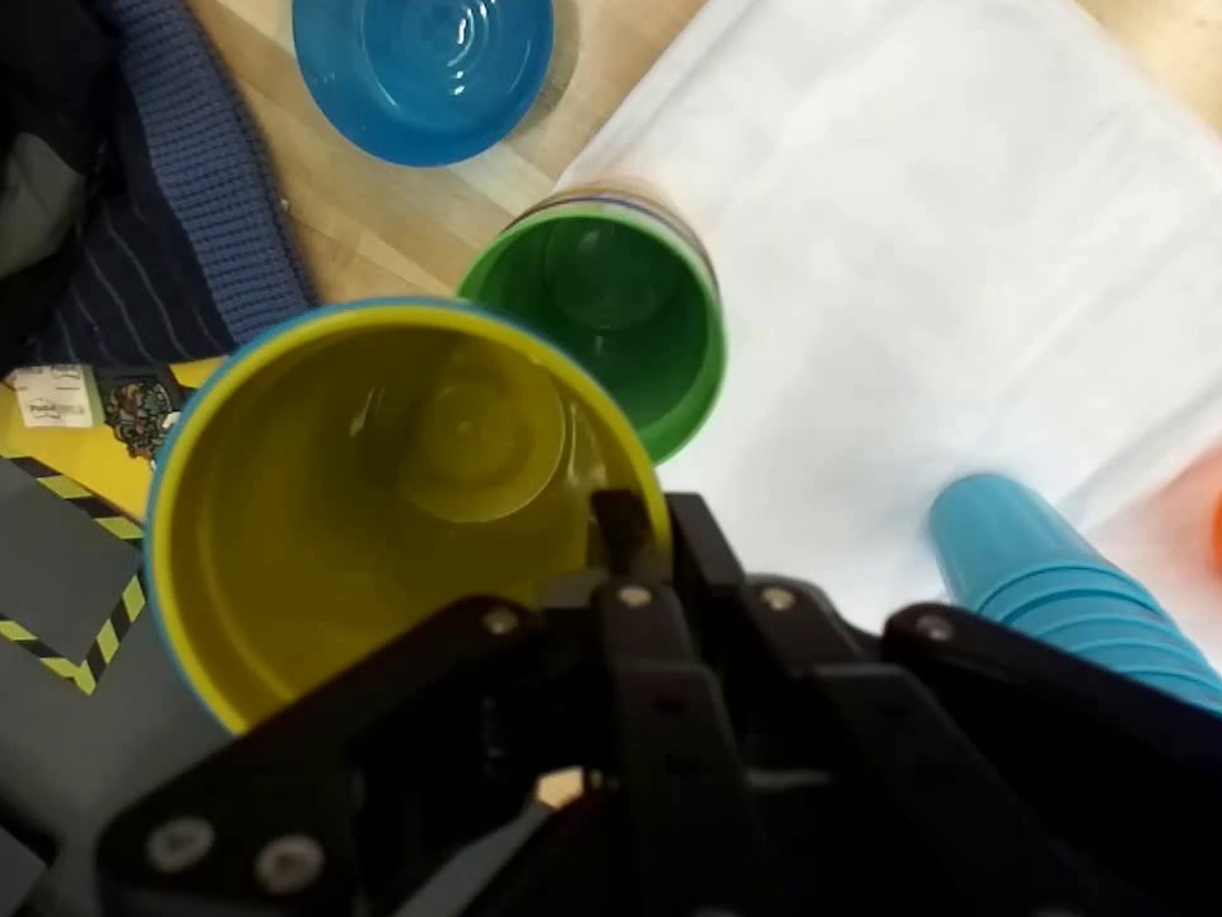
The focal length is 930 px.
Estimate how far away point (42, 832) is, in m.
2.421
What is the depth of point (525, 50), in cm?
44.5
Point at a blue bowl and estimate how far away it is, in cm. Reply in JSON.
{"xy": [421, 68], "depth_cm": 47.0}
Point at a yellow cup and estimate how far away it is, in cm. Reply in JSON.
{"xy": [393, 450], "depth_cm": 24.1}
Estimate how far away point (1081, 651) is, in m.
0.334
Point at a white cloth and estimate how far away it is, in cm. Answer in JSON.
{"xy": [999, 240], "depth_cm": 44.4}
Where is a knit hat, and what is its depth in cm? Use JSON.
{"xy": [190, 278], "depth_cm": 50.5}
